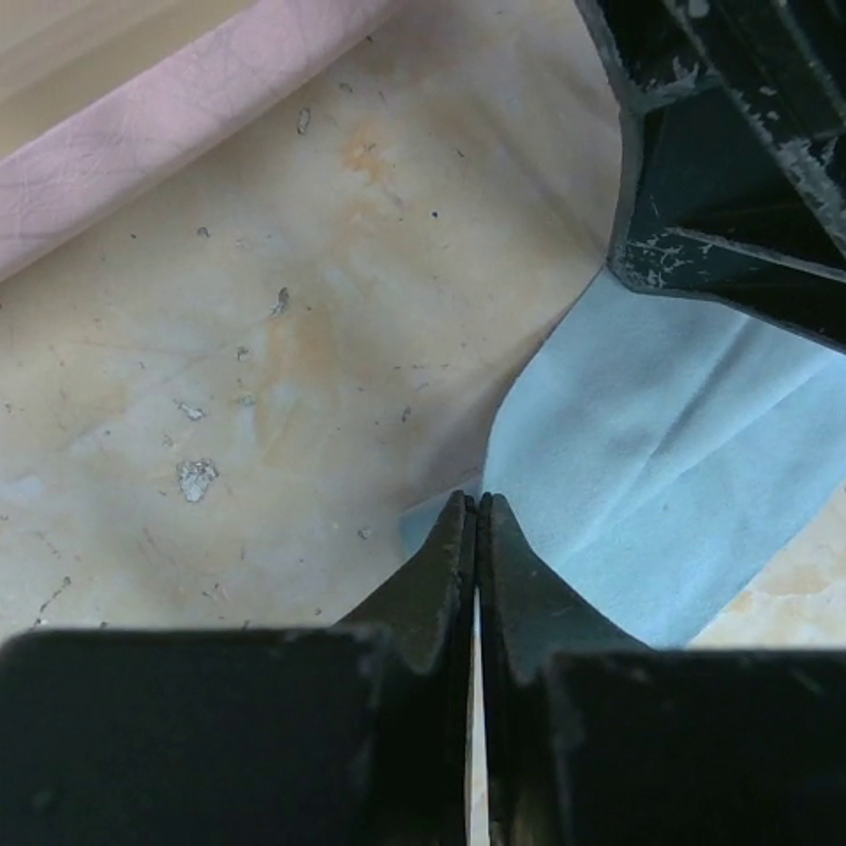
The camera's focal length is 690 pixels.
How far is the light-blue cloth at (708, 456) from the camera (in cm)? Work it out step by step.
Real size ≈ 8.4 cm
Endpoints: (554, 333), (800, 530)
Size in pixels = √((800 - 554)² + (530 - 333)²) = 315 px
Depth = focal length · real size / size in pixels = 690 · 8.4 / 315 = 18.4 cm
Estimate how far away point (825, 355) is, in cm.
18.1
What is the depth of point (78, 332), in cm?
14.5
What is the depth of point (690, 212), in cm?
12.9
